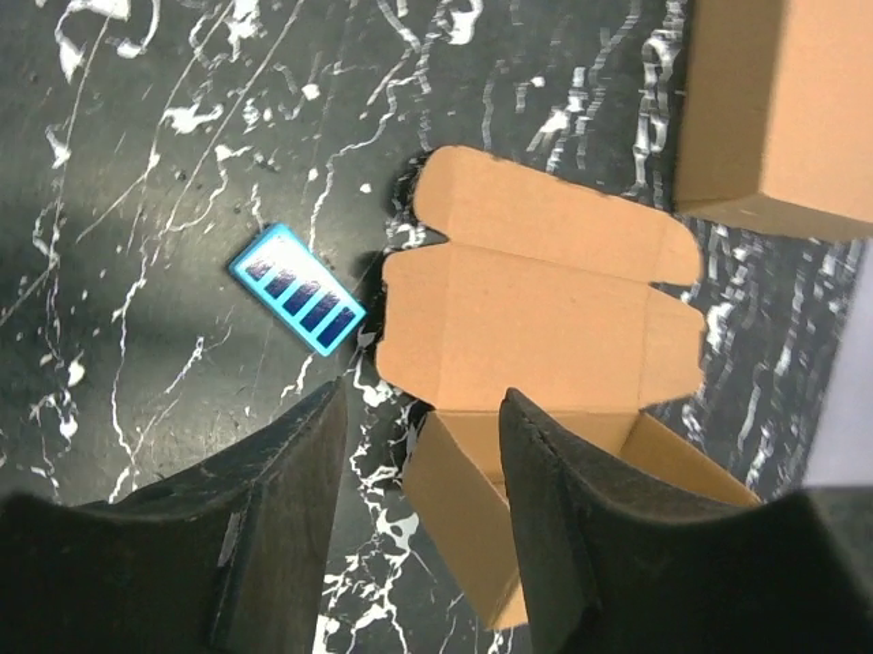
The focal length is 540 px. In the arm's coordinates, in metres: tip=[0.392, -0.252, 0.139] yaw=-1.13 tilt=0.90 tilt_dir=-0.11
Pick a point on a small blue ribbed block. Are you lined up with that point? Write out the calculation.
Small blue ribbed block: pixel (277, 269)
Going straight down, the gripper lands at: (283, 342)
Gap right in the picture ≈ -0.006 m
Gap up in the picture ≈ 0.034 m
Picture right, in the arm's axes = (cos(yaw), sin(yaw)) = (cos(-1.13), sin(-1.13)) = (0.427, -0.904)
Picture up, in the arm's axes = (-sin(yaw), cos(yaw)) = (0.904, 0.427)
Move = gap right × picture right + gap up × picture up = -0.006 × (0.427, -0.904) + 0.034 × (0.904, 0.427) = (0.028, 0.020) m
New position = tip + move = (0.392, -0.252) + (0.028, 0.020) = (0.420, -0.232) m
Length of the move = √(0.028² + 0.020²) = 0.034 m
Lined up (within 0.02 m)? 0.034 ≥ 0.02, so no
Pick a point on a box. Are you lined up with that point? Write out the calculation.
Box: pixel (535, 300)
Going straight down, the gripper lands at: (283, 342)
Gap right in the picture ≈ 0.153 m
Gap up in the picture ≈ 0.013 m
Picture right, in the arm's axes = (cos(yaw), sin(yaw)) = (cos(-1.13), sin(-1.13)) = (0.427, -0.904)
Picture up, in the arm's axes = (-sin(yaw), cos(yaw)) = (0.904, 0.427)
Move = gap right × picture right + gap up × picture up = 0.153 × (0.427, -0.904) + 0.013 × (0.904, 0.427) = (0.077, -0.133) m
New position = tip + move = (0.392, -0.252) + (0.077, -0.133) = (0.469, -0.385) m
Length of the move = √(0.077² + (-0.133)²) = 0.154 m
Lined up (within 0.02 m)? 0.154 ≥ 0.02, so no
